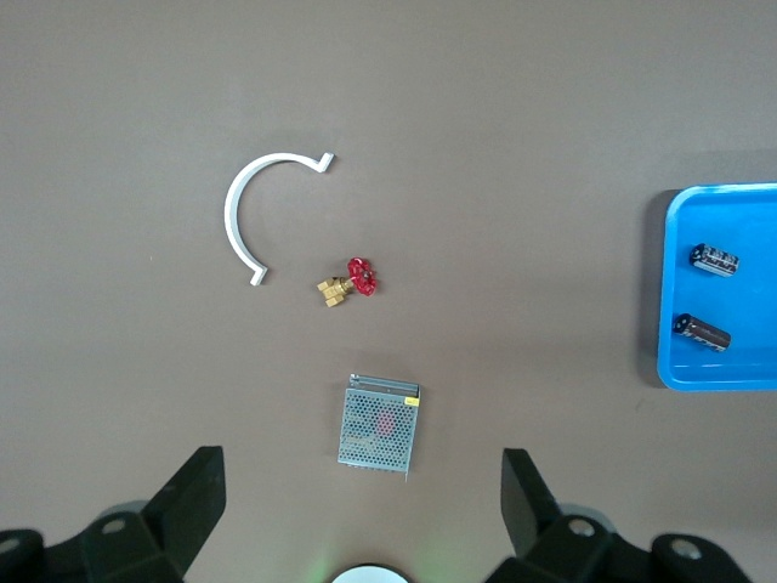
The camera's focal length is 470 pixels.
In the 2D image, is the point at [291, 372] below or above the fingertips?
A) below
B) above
B
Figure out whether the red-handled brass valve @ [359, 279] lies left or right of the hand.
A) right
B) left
B
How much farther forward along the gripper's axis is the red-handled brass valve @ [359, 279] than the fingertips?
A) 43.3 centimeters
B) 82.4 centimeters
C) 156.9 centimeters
A
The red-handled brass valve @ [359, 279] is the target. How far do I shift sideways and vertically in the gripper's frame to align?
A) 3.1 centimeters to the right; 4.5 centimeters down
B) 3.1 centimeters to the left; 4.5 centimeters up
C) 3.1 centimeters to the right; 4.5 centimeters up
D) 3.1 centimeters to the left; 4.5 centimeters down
B
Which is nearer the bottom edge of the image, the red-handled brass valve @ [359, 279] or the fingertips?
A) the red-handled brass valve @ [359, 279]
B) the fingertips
B
